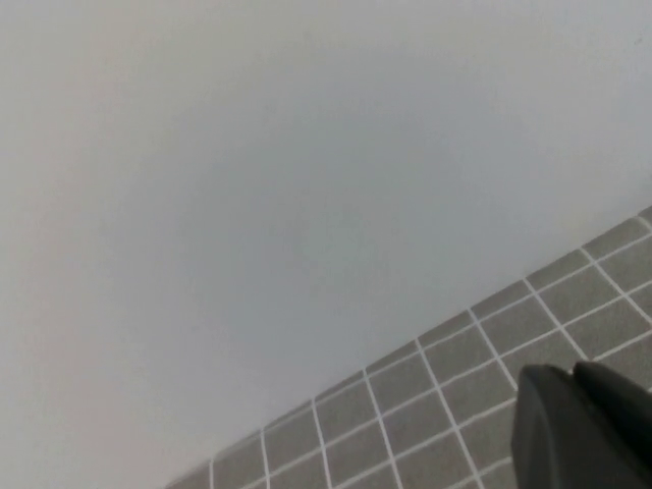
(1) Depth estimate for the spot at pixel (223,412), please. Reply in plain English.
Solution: About 50.9 cm from the camera.
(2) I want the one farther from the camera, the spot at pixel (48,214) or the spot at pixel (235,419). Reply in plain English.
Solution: The spot at pixel (235,419) sits farther back.
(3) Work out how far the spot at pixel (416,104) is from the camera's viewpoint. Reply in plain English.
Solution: I'd say 40.7 cm.
